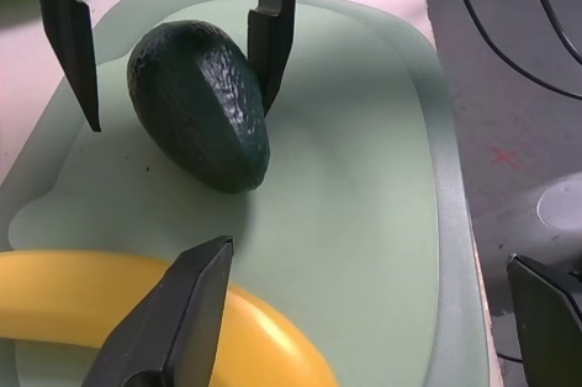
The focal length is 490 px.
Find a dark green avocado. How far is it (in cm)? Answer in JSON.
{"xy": [191, 80], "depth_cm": 20.2}
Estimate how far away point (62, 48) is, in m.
0.184
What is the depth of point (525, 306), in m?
0.115
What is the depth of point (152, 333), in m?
0.084
